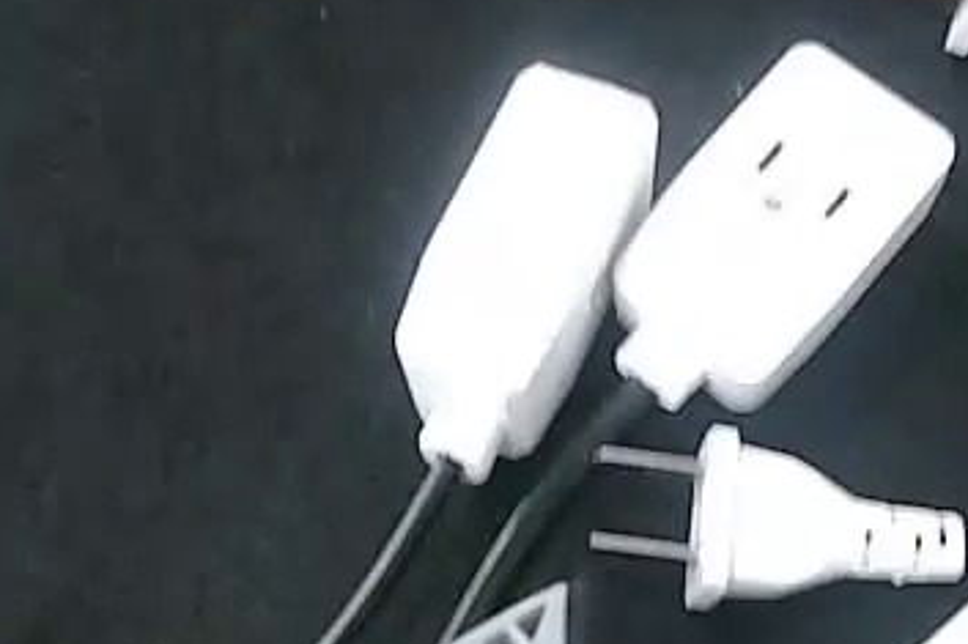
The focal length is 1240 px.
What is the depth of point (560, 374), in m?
0.175
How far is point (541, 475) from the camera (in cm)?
18.4
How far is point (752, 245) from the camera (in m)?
0.182
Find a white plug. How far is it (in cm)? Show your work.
Location: (777, 530)
Edge pixels: (768, 450), (783, 592)
Apparent size = √((783 − 768)² + (592 − 450)²) = 143 px
Physical size ≈ 2.0 cm
Depth = focal length × physical size ÷ apparent size = 1240 × 2.0 ÷ 143 = 17.3 cm
